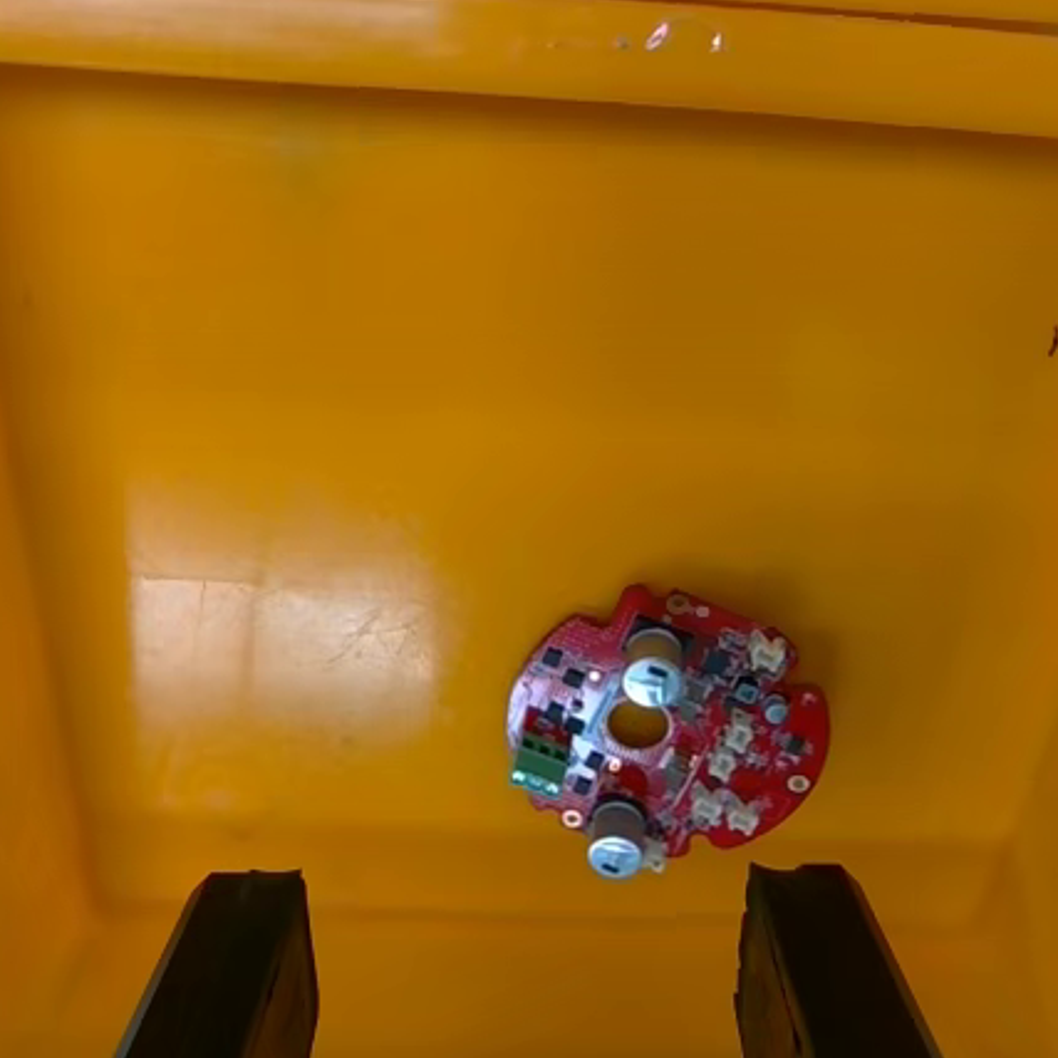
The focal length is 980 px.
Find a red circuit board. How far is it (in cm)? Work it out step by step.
Pixel: (737, 742)
Edge pixels: (531, 657), (806, 795)
Apparent span = sqrt((806 - 531)^2 + (795 - 657)^2) = 308 px
Real span ≈ 9.0 cm
Depth = focal length * real span / apparent span = 980 * 9.0 / 308 = 28.6 cm
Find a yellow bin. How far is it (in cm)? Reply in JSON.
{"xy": [360, 201], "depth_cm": 22.3}
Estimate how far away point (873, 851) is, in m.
0.317
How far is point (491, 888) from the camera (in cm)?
32.3
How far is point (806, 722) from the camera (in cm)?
27.4
